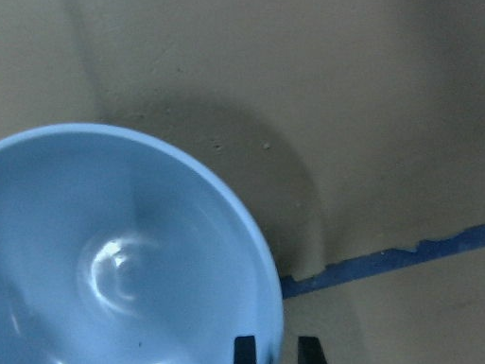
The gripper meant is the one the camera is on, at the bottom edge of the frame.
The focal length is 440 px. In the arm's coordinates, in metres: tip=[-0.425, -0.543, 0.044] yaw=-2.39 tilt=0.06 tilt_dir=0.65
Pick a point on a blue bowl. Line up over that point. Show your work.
Blue bowl: pixel (102, 286)
Spot straight below the gripper: (281, 359)
Offset right in the picture: about -0.081 m
Offset up in the picture: about 0.016 m
Picture right, in the arm's axes = (cos(yaw), sin(yaw)) = (cos(-2.39), sin(-2.39)) = (-0.731, -0.683)
Picture up, in the arm's axes = (-sin(yaw), cos(yaw)) = (0.683, -0.731)
Move = offset right * picture right + offset up * picture up = -0.081 * (-0.731, -0.683) + 0.016 * (0.683, -0.731) = (0.070, 0.044) m
Target = tip + move = (-0.425, -0.543) + (0.070, 0.044) = (-0.355, -0.499) m
Length of the move = sqrt(0.070^2 + 0.044^2) = 0.083 m
Lined up already (within 0.02 m)? 0.083 >= 0.02, so no
